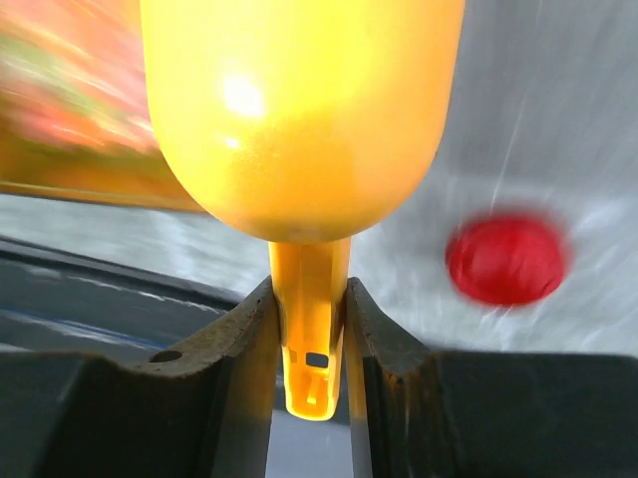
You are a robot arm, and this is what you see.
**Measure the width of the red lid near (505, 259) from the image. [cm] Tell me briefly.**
The red lid near (505, 259) is roughly 6.3 centimetres across.

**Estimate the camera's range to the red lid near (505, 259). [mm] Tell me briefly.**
From the viewpoint of this photo, the red lid near (505, 259) is 223 millimetres away.

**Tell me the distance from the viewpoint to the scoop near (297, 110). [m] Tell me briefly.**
Along the camera's viewing axis, the scoop near (297, 110) is 0.071 metres out.

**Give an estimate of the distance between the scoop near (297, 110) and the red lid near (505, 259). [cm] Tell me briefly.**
The scoop near (297, 110) and the red lid near (505, 259) are 18.9 centimetres apart.

